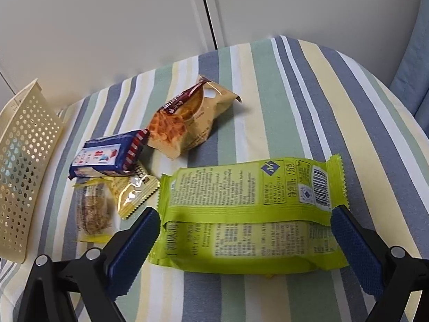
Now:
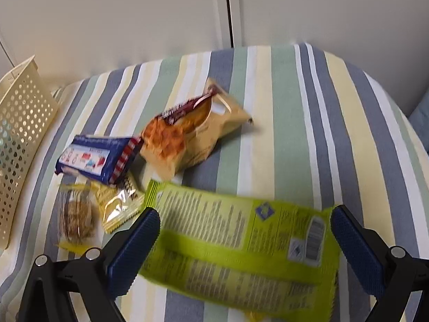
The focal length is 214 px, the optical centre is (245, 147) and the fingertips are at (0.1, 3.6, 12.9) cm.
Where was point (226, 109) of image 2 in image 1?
[216, 92]
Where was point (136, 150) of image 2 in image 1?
[144, 141]
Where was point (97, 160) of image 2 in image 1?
[109, 154]
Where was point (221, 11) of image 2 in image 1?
[202, 20]
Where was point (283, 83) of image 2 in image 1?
[265, 71]
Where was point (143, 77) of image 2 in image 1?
[140, 86]
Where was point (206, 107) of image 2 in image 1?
[200, 95]
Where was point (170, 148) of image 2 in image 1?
[173, 131]
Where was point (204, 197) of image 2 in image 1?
[215, 170]
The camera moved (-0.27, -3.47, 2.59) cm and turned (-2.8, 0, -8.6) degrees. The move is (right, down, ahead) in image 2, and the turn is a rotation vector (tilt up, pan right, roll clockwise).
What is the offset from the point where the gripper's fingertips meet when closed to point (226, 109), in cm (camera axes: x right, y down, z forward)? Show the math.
Match in image 1: (216, 92)
Lens distortion: small
Without the rotation = (216, 92) rotated by (2.8, 0, 8.6) degrees = (225, 77)
Parallax in y = 77 - 109 = -32 px
Pixels from centre = 77 - 147 = -70 px
Depth = (focal length · move down - pixels from centre · move ahead) / parallax = (214 · (-3.47) - (-70) · 2.59) / (-32) = (-742.58 - (-181.3)) / (-32) = -561.28 / (-32) = 17.5 cm
Right of the camera = (x - centre x) · depth / focal length = (226 - 245) · 17.5 / 214 = -1.6 cm
Down from the camera = (y - centre y) · depth / focal length = (109 - 147) · 17.5 / 214 = -3.1 cm
From the fingertips = (right, down, depth) - fingertips = (-1.6, -3.1, 17.5) - (0.1, 3.6, 12.9) = (-1.7, -6.7, 4.6) cm
Between the fingers? no
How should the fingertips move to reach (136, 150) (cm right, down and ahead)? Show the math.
Match in image 1: (144, 141)
Lens distortion: significant, but it mostly cancels in the depth
Without the rotation = (144, 141) rotated by (2.8, 0, 8.6) degrees = (146, 115)
Parallax in y = 115 - 150 = -35 px
Pixels from centre = 115 - 147 = -32 px
Depth = (focal length · move down - pixels from centre · move ahead) / parallax = (214 · (-3.47) - (-32) · 2.59) / (-35) = (-742.58 - (-82.88)) / (-35) = -659.7 / (-35) = 18.8 cm
Right of the camera ≈ -10.5 cm
Down from the camera ≈ 0.3 cm
From the fingertips = (right, down, depth) - fingertips = (-10.5, 0.3, 18.8) - (0.1, 3.6, 12.9) = (-10.6, -3.3, 5.9) cm
Between the fingers? no
